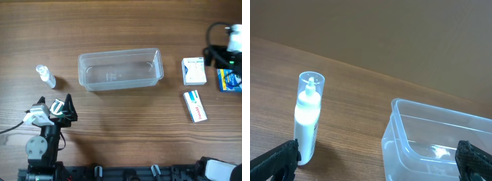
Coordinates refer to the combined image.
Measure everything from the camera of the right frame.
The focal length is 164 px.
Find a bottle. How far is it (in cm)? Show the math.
Position in the image: (308, 120)
Endpoints: (294, 117), (318, 120)
Apparent size = √((318 − 294)² + (120 − 117)²) = 24 px
Physical size ≈ 2.9 cm
Distance = focal length × physical size ÷ apparent size = 164 × 2.9 ÷ 24 = 19.8 cm
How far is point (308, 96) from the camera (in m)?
0.199
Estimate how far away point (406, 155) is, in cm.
20.4
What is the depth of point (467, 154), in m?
0.084
